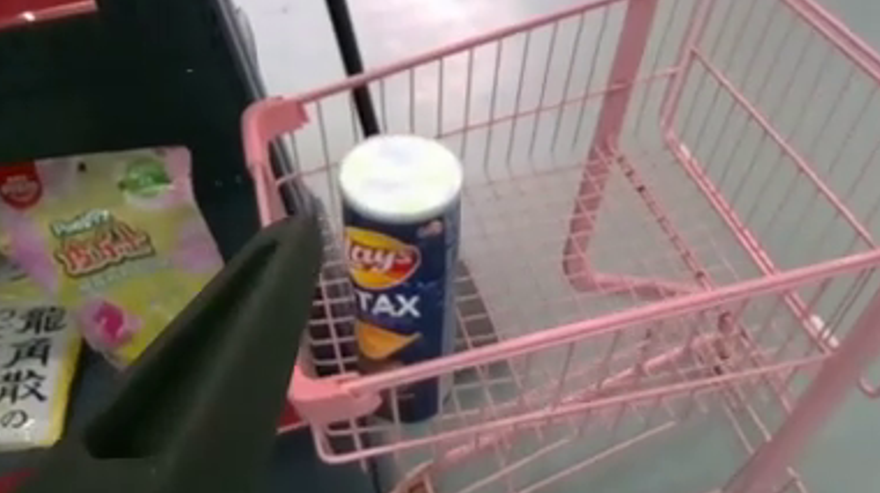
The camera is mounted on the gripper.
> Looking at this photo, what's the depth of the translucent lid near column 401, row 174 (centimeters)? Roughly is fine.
roughly 41 centimeters
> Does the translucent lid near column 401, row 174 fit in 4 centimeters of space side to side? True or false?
false
